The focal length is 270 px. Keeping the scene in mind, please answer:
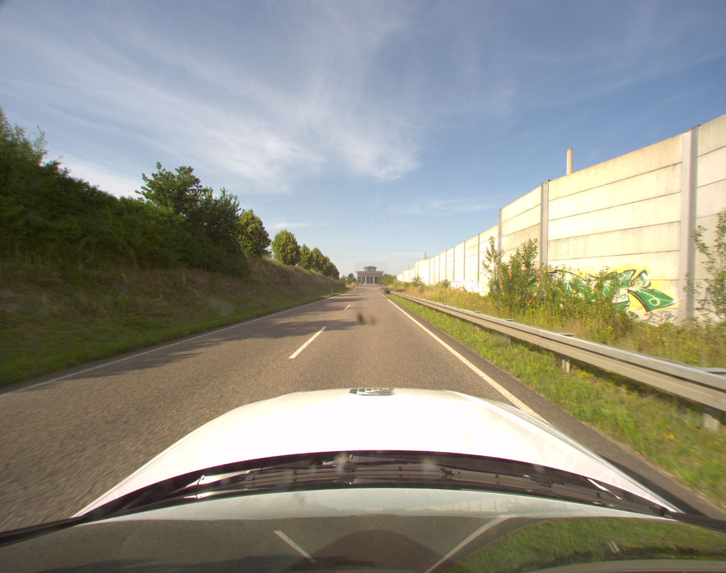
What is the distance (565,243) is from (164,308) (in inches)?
749

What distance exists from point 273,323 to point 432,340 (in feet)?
22.6

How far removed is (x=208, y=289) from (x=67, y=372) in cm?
1381

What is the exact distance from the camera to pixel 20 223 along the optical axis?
9571 millimetres

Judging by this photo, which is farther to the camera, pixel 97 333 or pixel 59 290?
pixel 59 290

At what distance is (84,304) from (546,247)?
19.7 metres

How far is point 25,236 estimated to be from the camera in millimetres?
10150

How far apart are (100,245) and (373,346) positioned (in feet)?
44.6

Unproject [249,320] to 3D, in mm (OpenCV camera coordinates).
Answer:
(-5356, 1589, 12255)

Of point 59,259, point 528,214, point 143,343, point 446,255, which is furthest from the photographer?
point 446,255

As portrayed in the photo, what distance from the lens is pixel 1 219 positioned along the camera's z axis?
940 centimetres

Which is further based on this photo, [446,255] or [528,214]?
[446,255]

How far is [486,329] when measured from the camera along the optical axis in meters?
8.37

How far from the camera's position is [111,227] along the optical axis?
39.7ft

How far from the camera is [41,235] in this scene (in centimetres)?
1082

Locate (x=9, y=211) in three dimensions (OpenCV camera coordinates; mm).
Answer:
(-12829, -2602, 9715)

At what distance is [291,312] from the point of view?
615 inches

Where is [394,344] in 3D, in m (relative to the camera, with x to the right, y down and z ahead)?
(0.68, 1.51, 6.96)

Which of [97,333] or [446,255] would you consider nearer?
[97,333]

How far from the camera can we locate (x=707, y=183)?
8.70m

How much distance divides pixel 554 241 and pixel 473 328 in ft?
27.4

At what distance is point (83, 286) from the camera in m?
10.6

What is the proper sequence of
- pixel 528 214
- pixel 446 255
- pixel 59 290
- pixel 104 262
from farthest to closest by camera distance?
pixel 446 255
pixel 528 214
pixel 104 262
pixel 59 290
